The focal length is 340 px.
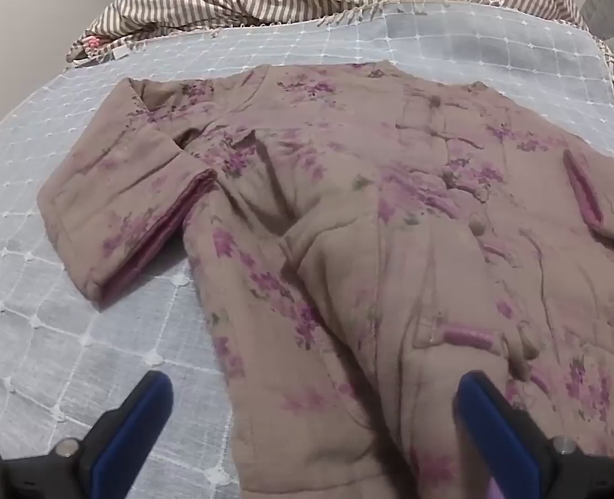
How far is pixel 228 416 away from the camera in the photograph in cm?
20.6

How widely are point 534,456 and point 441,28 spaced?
84.0 centimetres

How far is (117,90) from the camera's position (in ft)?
1.149

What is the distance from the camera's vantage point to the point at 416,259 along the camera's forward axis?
153 mm

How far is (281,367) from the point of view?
6.54 inches

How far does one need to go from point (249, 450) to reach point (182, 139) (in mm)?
316

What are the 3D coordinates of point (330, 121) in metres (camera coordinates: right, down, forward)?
(0.026, -0.146, 0.368)

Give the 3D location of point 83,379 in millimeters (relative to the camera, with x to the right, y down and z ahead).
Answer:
(-187, 103, 223)

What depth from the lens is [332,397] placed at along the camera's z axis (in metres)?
0.171

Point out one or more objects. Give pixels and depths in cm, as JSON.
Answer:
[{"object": "padded beige jacket", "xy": [382, 241], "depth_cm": 16.4}, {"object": "light blue checked cover", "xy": [24, 330], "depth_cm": 24.8}]

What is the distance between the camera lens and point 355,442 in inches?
5.96

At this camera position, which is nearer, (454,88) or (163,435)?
(163,435)

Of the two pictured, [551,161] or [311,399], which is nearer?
[311,399]

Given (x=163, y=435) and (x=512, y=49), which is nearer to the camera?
(x=163, y=435)

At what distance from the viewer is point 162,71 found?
63.1 cm

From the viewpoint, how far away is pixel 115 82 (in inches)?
25.07

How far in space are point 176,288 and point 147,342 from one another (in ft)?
0.174

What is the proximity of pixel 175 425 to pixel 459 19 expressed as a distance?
35.20 inches
